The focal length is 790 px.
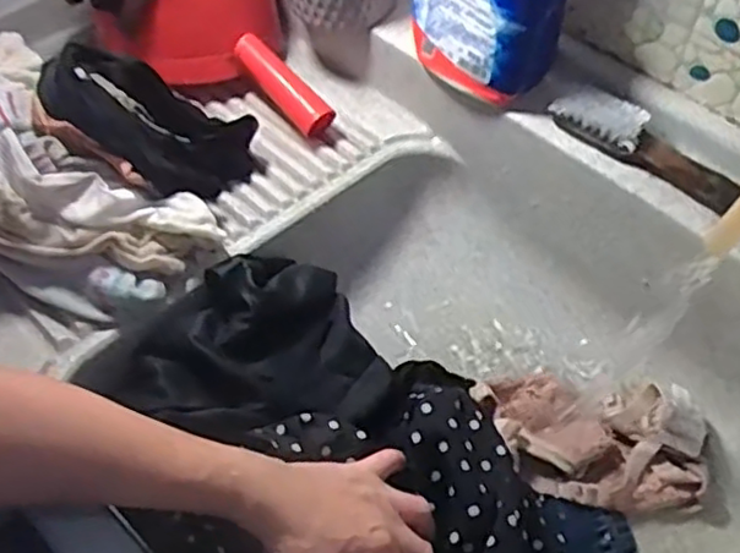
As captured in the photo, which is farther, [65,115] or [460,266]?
[460,266]

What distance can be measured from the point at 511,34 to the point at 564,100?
0.245 feet

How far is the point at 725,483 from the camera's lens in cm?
66.7

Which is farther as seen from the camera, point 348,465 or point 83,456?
point 348,465

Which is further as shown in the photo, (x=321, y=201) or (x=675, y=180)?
(x=321, y=201)

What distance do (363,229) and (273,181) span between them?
0.098 meters

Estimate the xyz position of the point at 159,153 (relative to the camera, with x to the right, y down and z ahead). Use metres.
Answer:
(-0.162, -0.095, 0.607)

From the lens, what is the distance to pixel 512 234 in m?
0.752

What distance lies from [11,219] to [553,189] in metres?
0.440

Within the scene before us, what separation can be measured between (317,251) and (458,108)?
18.2cm

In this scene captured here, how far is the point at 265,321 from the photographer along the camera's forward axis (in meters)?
0.610

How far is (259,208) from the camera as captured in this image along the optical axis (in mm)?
680

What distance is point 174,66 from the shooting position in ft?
2.353

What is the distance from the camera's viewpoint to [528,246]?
0.751 m

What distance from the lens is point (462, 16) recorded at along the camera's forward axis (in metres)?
0.636

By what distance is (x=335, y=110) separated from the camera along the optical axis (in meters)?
0.721

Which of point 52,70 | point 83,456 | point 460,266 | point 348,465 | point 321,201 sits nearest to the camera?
point 83,456

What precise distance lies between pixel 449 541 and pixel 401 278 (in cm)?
29.8

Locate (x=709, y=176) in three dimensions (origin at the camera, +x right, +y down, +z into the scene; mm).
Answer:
(263, -77, 610)

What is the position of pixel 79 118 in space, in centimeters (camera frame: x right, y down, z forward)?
(-21.6, -11.8, 58.3)

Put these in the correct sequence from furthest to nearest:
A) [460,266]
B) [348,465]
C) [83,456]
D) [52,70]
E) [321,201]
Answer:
1. [460,266]
2. [321,201]
3. [52,70]
4. [348,465]
5. [83,456]

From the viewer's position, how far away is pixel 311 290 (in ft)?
2.132

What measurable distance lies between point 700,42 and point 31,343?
55.0cm
